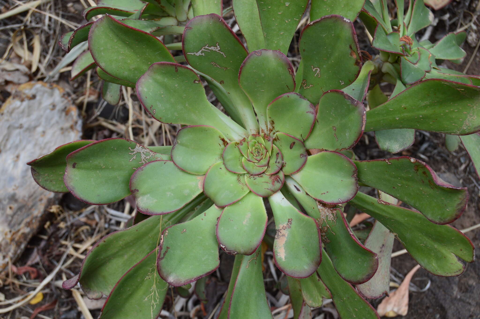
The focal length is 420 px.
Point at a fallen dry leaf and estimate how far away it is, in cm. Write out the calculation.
Pixel: (397, 298)
Endpoints: (386, 316), (419, 265)
Span in the image = sqrt((419 - 386)**2 + (316 - 265)**2) = 61 px
Actual span ~ 4.4 cm
Distance from the camera = focal length * actual span / span in the image = 420 * 4.4 / 61 = 30.3 cm
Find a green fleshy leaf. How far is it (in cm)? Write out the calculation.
Pixel: (121, 254)
Endpoints: (64, 288), (203, 196)
Span in the image = sqrt((203 - 64)**2 + (288 - 196)**2) = 167 px
Actual span ~ 9.5 cm
Distance from the camera = focal length * actual span / span in the image = 420 * 9.5 / 167 = 23.9 cm
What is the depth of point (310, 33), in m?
0.191
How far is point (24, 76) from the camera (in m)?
0.363
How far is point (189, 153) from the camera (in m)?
0.226
